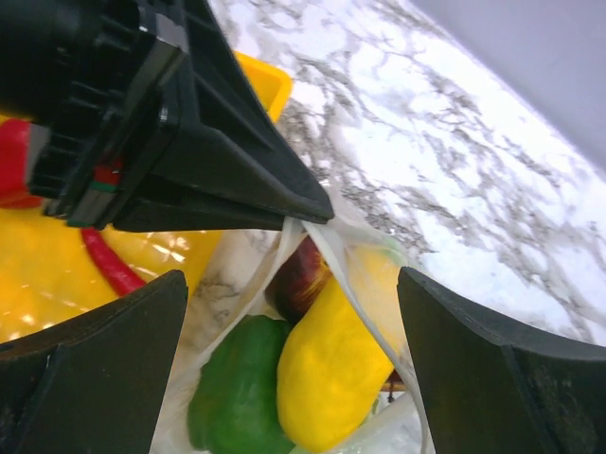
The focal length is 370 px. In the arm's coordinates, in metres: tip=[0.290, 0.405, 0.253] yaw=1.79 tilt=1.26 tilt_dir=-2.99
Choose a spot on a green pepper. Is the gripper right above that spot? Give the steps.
Green pepper: at (238, 398)
Where the gripper would land: (265, 319)
Gap right in the image: about -0.016 m
Gap up in the image: about -0.048 m
Image right, in the arm's axes = (cos(yaw), sin(yaw)) = (cos(1.79), sin(1.79)) = (-0.217, 0.976)
Image up, in the arm's axes = (-sin(yaw), cos(yaw)) = (-0.976, -0.217)
Move = gap right * image right + gap up * image up = -0.016 * (-0.217, 0.976) + (-0.048) * (-0.976, -0.217) = (0.050, -0.005) m
Target = tip + move = (0.290, 0.405) + (0.050, -0.005) = (0.340, 0.400) m
Length of the move = sqrt(0.050^2 + (-0.005)^2) = 0.050 m
Lined up (within 0.02 m)? 0.050 >= 0.02, so no
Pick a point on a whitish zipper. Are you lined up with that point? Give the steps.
Whitish zipper: at (336, 265)
Where the gripper would land: (265, 319)
Gap right in the image: about 0.023 m
Gap up in the image: about 0.010 m
Image right, in the arm's axes = (cos(yaw), sin(yaw)) = (cos(1.79), sin(1.79)) = (-0.217, 0.976)
Image up, in the arm's axes = (-sin(yaw), cos(yaw)) = (-0.976, -0.217)
Move = gap right * image right + gap up * image up = 0.023 * (-0.217, 0.976) + 0.010 * (-0.976, -0.217) = (-0.015, 0.020) m
Target = tip + move = (0.290, 0.405) + (-0.015, 0.020) = (0.275, 0.425) m
Length of the move = sqrt((-0.015)^2 + 0.020^2) = 0.025 m
Lined up (within 0.02 m)? 0.025 >= 0.02, so no
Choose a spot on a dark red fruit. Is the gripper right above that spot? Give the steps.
Dark red fruit: at (303, 274)
Where the gripper would land: (265, 319)
Gap right in the image: about 0.024 m
Gap up in the image: about 0.028 m
Image right, in the arm's axes = (cos(yaw), sin(yaw)) = (cos(1.79), sin(1.79)) = (-0.217, 0.976)
Image up, in the arm's axes = (-sin(yaw), cos(yaw)) = (-0.976, -0.217)
Move = gap right * image right + gap up * image up = 0.024 * (-0.217, 0.976) + 0.028 * (-0.976, -0.217) = (-0.033, 0.017) m
Target = tip + move = (0.290, 0.405) + (-0.033, 0.017) = (0.257, 0.422) m
Length of the move = sqrt((-0.033)^2 + 0.017^2) = 0.037 m
Lined up (within 0.02 m)? 0.037 >= 0.02, so no
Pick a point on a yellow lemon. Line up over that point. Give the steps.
Yellow lemon: at (336, 363)
Where the gripper would land: (265, 319)
Gap right in the image: about 0.034 m
Gap up in the image: about -0.030 m
Image right, in the arm's axes = (cos(yaw), sin(yaw)) = (cos(1.79), sin(1.79)) = (-0.217, 0.976)
Image up, in the arm's axes = (-sin(yaw), cos(yaw)) = (-0.976, -0.217)
Move = gap right * image right + gap up * image up = 0.034 * (-0.217, 0.976) + (-0.030) * (-0.976, -0.217) = (0.022, 0.040) m
Target = tip + move = (0.290, 0.405) + (0.022, 0.040) = (0.312, 0.445) m
Length of the move = sqrt(0.022^2 + 0.040^2) = 0.046 m
Lined up to begin with (within 0.02 m)? 0.046 >= 0.02, so no
